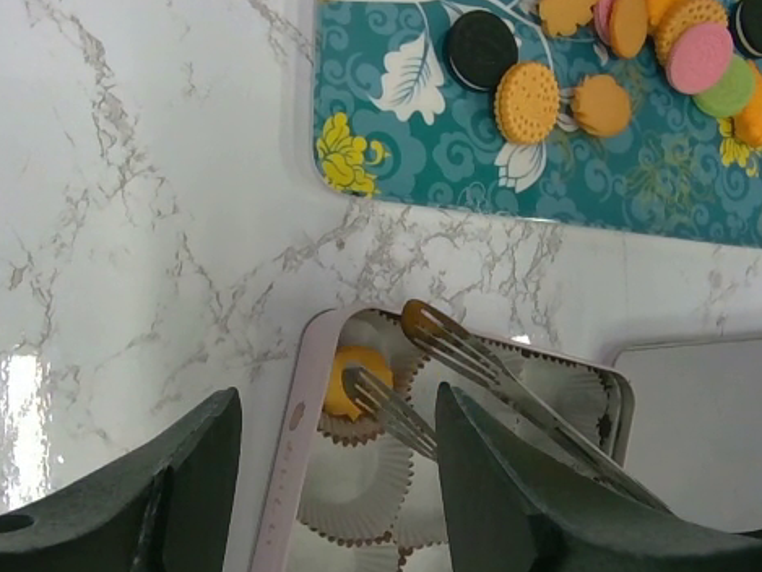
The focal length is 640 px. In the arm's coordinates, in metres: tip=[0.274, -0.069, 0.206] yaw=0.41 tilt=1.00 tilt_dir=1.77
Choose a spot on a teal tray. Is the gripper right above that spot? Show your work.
Teal tray: pixel (403, 134)
Where the gripper would land: (223, 391)
Gap right in the picture: about 0.101 m
Gap up in the picture: about 0.149 m
Picture right, in the arm's axes = (cos(yaw), sin(yaw)) = (cos(0.41), sin(0.41)) = (0.917, 0.399)
Picture up, in the arm's axes = (-sin(yaw), cos(yaw)) = (-0.399, 0.917)
Move = gap right * picture right + gap up * picture up = 0.101 * (0.917, 0.399) + 0.149 * (-0.399, 0.917) = (0.033, 0.177) m
Target = tip + move = (0.274, -0.069) + (0.033, 0.177) = (0.307, 0.108) m
Length of the move = sqrt(0.033^2 + 0.177^2) = 0.180 m
Lined up (within 0.02 m)? 0.180 >= 0.02, so no
